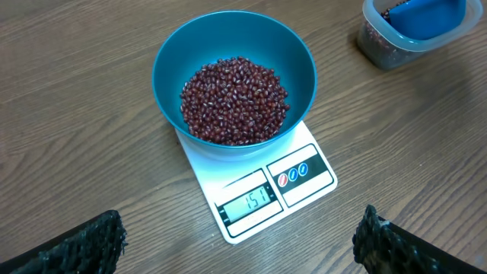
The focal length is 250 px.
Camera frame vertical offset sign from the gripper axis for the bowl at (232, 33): Up
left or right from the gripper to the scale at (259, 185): Right
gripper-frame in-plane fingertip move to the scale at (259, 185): Right: 0.7 inches, then down: 4.2 inches
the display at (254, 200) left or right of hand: Right
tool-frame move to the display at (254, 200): Right: 0.5 inches, then down: 4.7 inches, then forward: 6.1 inches
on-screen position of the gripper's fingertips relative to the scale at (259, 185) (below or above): Below
